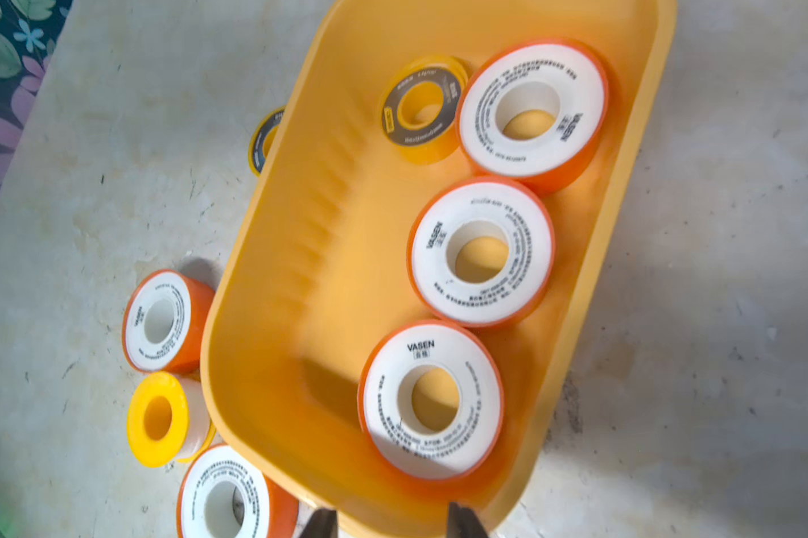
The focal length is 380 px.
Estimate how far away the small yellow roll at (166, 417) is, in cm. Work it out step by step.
Physical size ≈ 5.5 cm
Opposite edges: (159, 372), (174, 460)
Apparent size = √((174 − 159)² + (460 − 372)²) = 89 px
Distance from the camera = focal length × physical size ÷ apparent size = 380 × 5.5 ÷ 89 = 23.5 cm
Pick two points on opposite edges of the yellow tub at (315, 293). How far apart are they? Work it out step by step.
Physical size ≈ 15.8 cm
Opposite edges: (261, 177), (593, 286)
Apparent size = √((593 − 261)² + (286 − 177)²) = 349 px
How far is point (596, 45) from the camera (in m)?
0.18
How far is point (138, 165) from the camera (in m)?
0.37
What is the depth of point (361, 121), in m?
0.23
